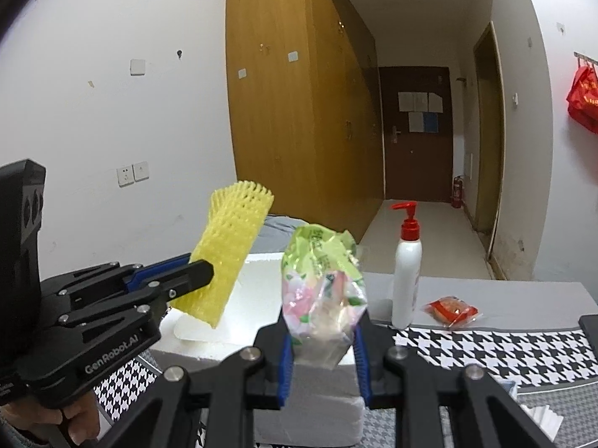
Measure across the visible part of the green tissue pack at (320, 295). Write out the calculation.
Actual size ≈ 3.5 cm
Edge pixels: (281, 296), (365, 295)
Size in the image = √((365 - 281)² + (296 - 295)²) = 84 px
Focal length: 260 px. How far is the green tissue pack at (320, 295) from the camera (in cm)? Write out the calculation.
Depth = focal length × actual size / size in the image = 260 × 3.5 / 84 = 10.8 cm
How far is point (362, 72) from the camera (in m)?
2.305
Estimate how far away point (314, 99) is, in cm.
127.4
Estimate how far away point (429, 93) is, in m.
2.996
